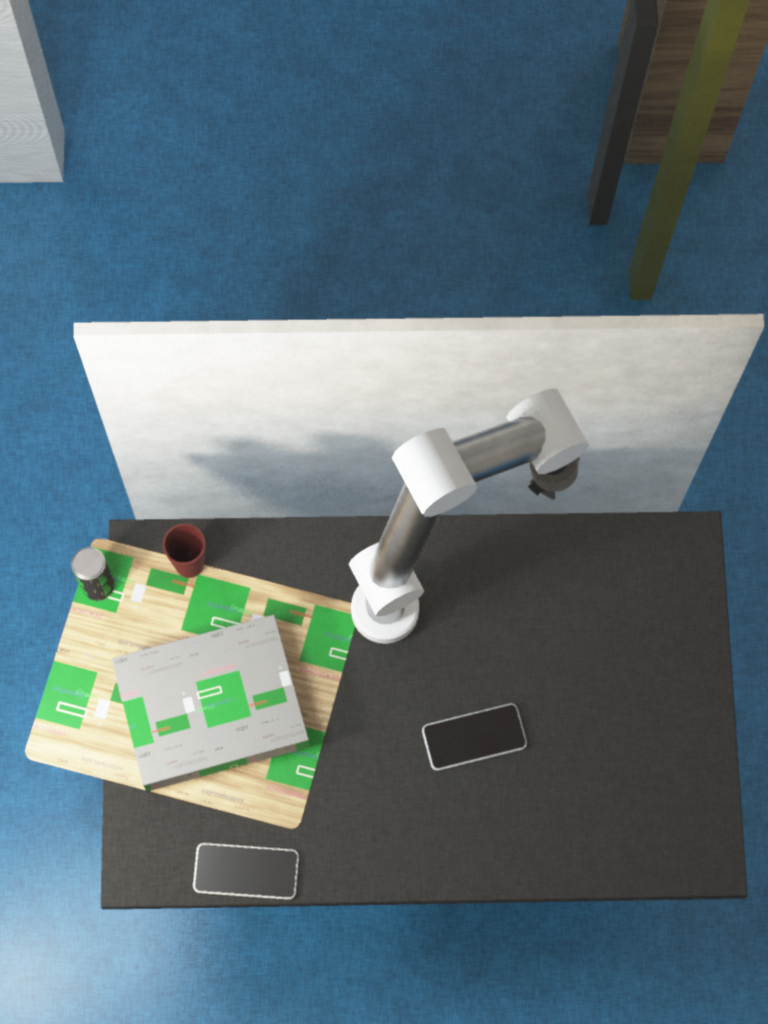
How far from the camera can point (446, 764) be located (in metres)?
3.334

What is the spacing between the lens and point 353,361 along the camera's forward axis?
324.7 centimetres

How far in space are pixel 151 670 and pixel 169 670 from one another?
0.028 m

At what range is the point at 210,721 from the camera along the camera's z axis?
3.299 metres

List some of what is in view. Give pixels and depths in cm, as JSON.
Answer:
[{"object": "can", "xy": [92, 573], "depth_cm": 329.0}, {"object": "box", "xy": [210, 703], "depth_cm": 330.8}]

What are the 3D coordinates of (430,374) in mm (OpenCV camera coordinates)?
(72, -214, 3305)

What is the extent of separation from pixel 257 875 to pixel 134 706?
323 mm

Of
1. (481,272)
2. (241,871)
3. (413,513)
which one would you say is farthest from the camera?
(481,272)

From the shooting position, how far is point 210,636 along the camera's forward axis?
3.340 meters

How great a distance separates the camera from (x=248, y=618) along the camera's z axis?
134.20 inches

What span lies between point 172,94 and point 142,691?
1604mm

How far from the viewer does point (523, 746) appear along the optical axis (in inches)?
131.64

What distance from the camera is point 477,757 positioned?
3337mm

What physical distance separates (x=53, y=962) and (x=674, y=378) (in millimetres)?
1581

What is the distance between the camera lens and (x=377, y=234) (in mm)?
4338

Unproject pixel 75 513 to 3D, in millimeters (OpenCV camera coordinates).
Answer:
(-603, 3, 4151)

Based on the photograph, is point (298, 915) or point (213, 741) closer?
point (213, 741)

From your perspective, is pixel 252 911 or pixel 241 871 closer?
pixel 241 871
